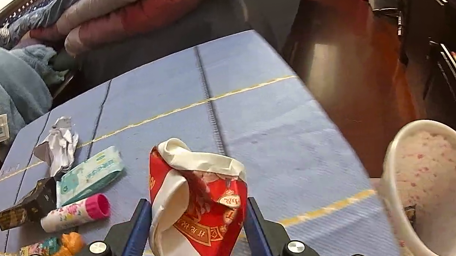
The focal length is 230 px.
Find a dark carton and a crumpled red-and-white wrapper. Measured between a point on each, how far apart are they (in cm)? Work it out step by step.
Dark carton: at (26, 211), depth ≈ 19.0 cm
Crumpled red-and-white wrapper: at (199, 210), depth ≈ 10.4 cm
Gap across the image ≈ 19.4 cm
Depth gap = 19.0 - 10.4 = 8.6 cm
Total distance = sqrt(gap across the image^2 + depth gap^2) = sqrt(19.4^2 + 8.6^2) = 21.2 cm
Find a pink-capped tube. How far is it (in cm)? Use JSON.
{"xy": [75, 213], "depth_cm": 18.8}
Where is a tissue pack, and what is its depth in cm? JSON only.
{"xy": [92, 173], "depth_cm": 22.4}
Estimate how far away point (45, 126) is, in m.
0.379
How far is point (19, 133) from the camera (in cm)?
43.1
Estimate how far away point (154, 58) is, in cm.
51.8
